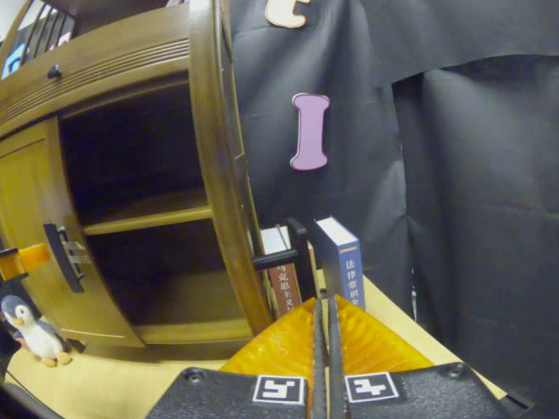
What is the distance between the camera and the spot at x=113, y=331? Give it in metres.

0.454 m

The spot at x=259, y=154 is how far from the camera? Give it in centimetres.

101.5 cm

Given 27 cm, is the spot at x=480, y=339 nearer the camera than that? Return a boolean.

False

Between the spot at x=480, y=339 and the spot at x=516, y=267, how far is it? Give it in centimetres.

35.2 cm

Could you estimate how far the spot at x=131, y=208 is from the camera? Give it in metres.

0.469 m

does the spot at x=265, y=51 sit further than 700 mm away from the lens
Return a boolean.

True

